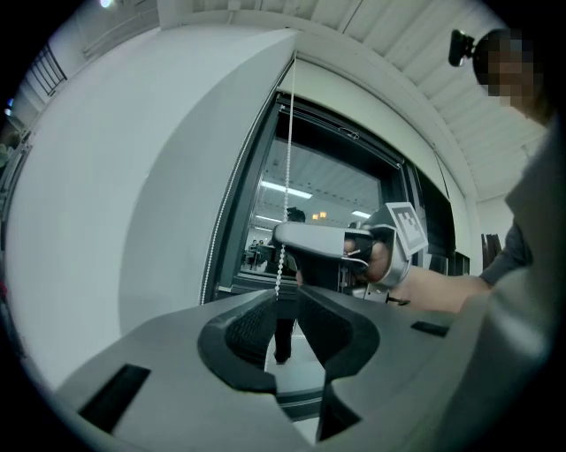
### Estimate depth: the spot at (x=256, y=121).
37.9 cm

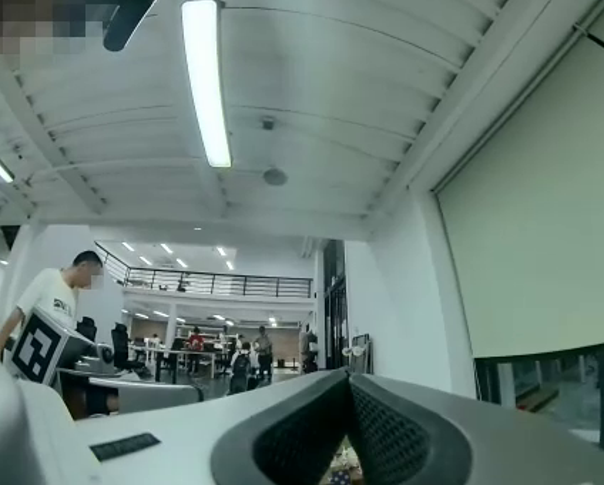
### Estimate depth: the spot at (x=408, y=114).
138.4 cm

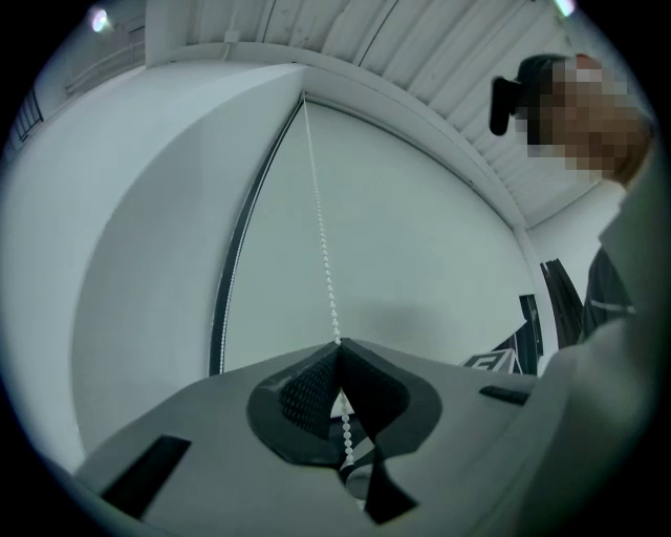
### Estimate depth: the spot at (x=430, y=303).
35.7 cm

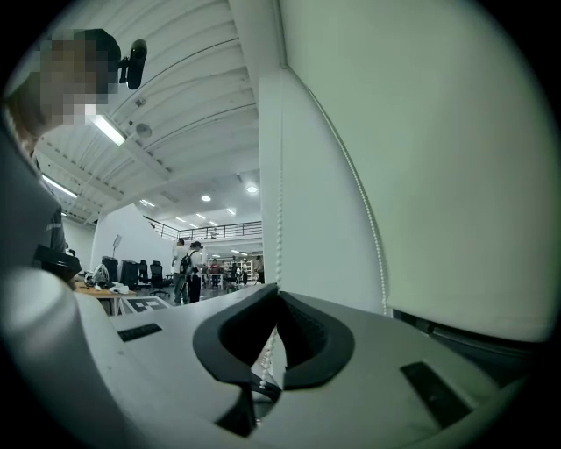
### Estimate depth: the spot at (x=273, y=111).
39.7 cm

